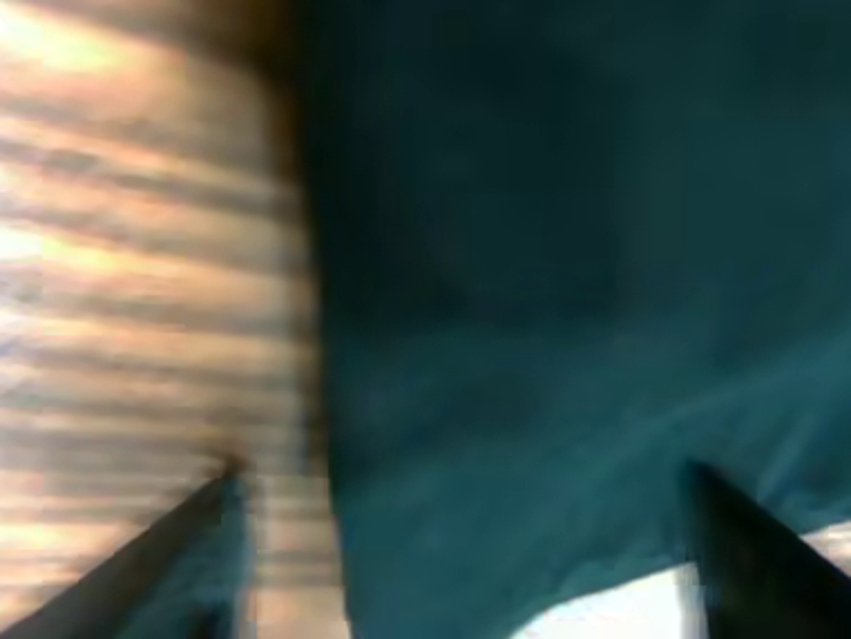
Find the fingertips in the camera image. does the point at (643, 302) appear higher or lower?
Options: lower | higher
higher
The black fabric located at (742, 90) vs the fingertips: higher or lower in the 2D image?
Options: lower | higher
higher
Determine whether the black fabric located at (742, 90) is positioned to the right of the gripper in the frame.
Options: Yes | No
Yes
